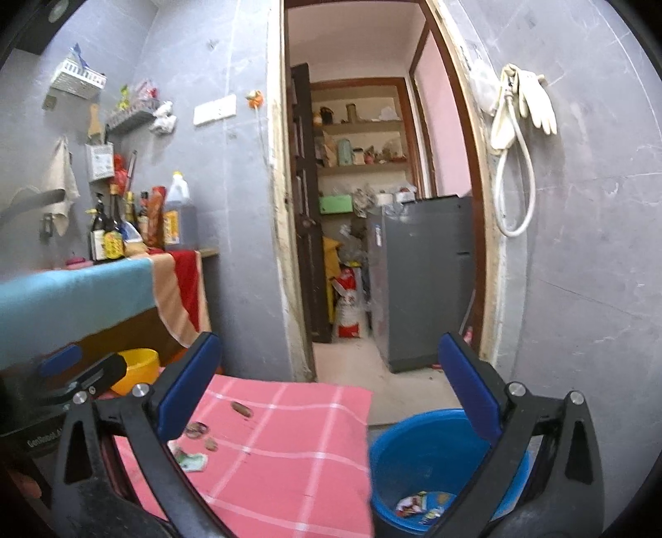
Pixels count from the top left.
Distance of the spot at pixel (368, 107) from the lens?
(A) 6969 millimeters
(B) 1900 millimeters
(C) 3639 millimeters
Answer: B
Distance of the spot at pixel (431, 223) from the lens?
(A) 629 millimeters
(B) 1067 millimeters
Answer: B
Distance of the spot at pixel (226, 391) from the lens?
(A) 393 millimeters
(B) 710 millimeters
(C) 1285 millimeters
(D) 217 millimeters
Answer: A
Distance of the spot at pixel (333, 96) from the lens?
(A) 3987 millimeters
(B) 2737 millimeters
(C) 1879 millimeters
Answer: C
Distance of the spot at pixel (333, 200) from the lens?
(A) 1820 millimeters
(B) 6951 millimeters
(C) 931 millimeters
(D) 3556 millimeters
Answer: A
